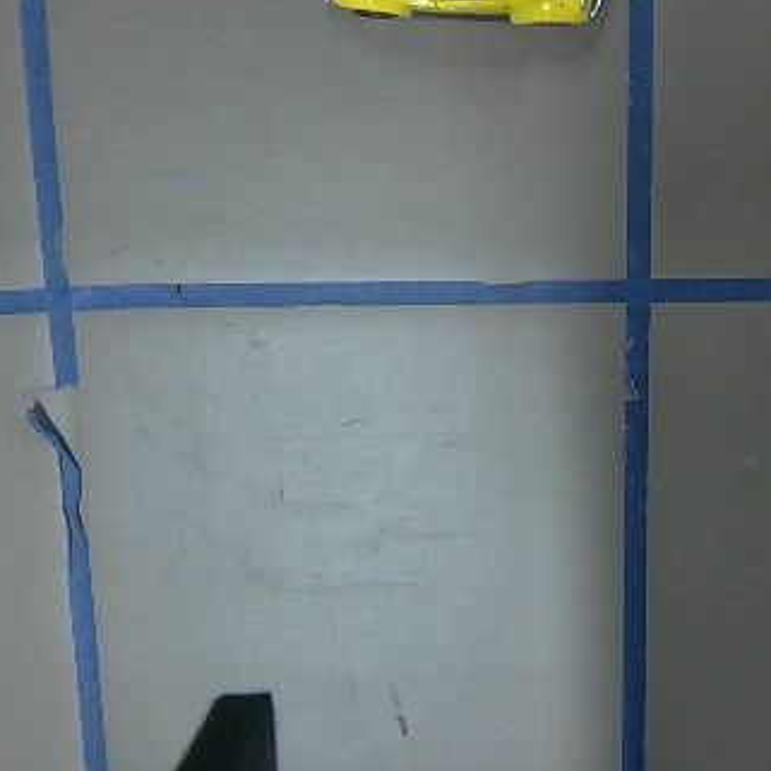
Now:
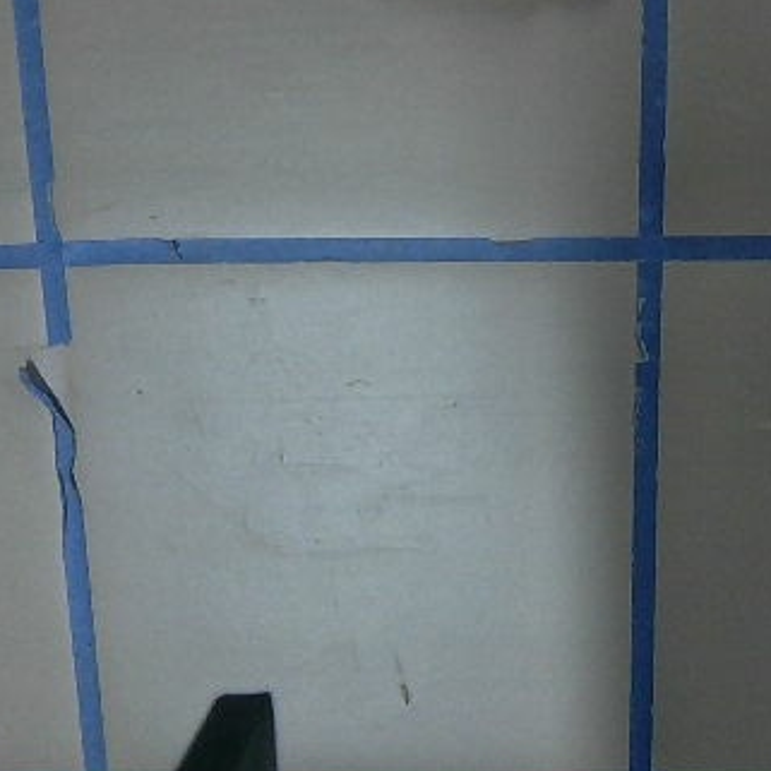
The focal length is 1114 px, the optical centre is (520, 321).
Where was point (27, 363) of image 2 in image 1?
[35, 405]
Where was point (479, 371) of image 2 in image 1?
[473, 410]
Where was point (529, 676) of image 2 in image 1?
[524, 708]
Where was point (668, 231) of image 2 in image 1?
[656, 274]
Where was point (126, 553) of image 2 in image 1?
[130, 589]
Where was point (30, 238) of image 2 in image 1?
[38, 284]
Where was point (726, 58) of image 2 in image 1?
[709, 109]
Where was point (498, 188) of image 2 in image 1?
[491, 234]
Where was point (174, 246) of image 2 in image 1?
[177, 290]
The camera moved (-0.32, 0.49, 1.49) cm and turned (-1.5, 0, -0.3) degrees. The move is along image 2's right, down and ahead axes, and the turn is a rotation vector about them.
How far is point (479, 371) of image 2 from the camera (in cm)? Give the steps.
In image 1: (473, 410)
Lens distortion: small
Without the rotation = (473, 410) rotated by (1.5, 0, 0.3) degrees = (473, 380)
Disparity in y = 380 − 371 = 9 px, too small to triangulate
Depth by eye ≈ 45.6 cm
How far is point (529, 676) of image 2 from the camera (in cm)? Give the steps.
In image 1: (524, 708)
Lens distortion: small
Without the rotation = (524, 708) rotated by (1.5, 0, 0.3) degrees = (522, 676)
Disparity in x = 522 − 529 = -7 px, too small to triangulate
Depth by eye ≈ 48.2 cm
